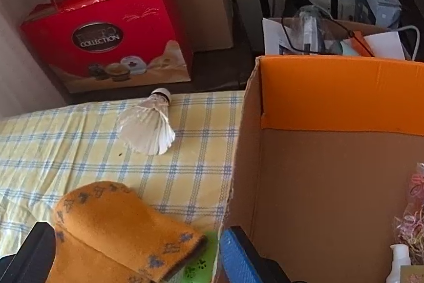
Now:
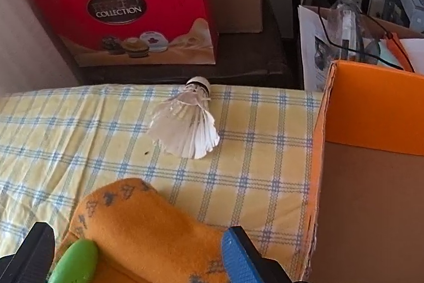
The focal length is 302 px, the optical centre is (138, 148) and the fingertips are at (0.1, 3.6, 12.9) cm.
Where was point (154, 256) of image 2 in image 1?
[121, 242]
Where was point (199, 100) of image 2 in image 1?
[157, 105]
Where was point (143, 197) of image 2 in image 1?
[111, 196]
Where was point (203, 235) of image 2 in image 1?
[162, 224]
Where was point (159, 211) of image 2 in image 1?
[126, 207]
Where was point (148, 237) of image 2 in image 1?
[116, 227]
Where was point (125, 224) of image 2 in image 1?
[97, 217]
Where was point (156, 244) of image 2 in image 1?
[122, 233]
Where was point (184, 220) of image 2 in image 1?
[146, 213]
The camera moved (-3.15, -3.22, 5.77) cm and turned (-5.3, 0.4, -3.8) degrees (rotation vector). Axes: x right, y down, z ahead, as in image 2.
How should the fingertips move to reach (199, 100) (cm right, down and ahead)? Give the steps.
Match in image 1: (157, 105)
Lens distortion: small
With the camera's turn undone = (157, 105) rotated by (5.3, -0.4, 3.8) degrees = (159, 77)
Shift in x = 159 - 199 = -40 px
Pixels from centre = 159 - 138 = 21 px
Depth = (focal length * move right - pixels from centre * move ahead) / shift = (302 * (-3.15) - 21 * 5.77) / (-40) = (-951.3 - 121.17) / (-40) = -1072.47 / (-40) = 26.8 cm
Right of the camera: about 5.6 cm
Down from the camera: about -4.4 cm
Offset = (right, down, depth) - fingertips = (5.6, -4.4, 26.8) - (0.1, 3.6, 12.9) = (5.5, -8.0, 13.9) cm
Is that point where the fingertips would close? no
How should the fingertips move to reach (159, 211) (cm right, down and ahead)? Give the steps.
Match in image 1: (126, 207)
Lens distortion: small
With the camera's turn undone = (126, 207) rotated by (5.3, -0.4, 3.8) degrees = (121, 177)
Shift in x = 121 - 159 = -38 px
Pixels from centre = 121 - 138 = -17 px
Depth = (focal length * move right - pixels from centre * move ahead) / shift = (302 * (-3.15) - (-17) * 5.77) / (-38) = (-951.3 - (-98.09)) / (-38) = -853.21 / (-38) = 22.5 cm
Right of the camera: about 1.7 cm
Down from the camera: about 4.8 cm
Offset = (right, down, depth) - fingertips = (1.7, 4.8, 22.5) - (0.1, 3.6, 12.9) = (1.6, 1.2, 9.6) cm
Is that point where the fingertips would close? no
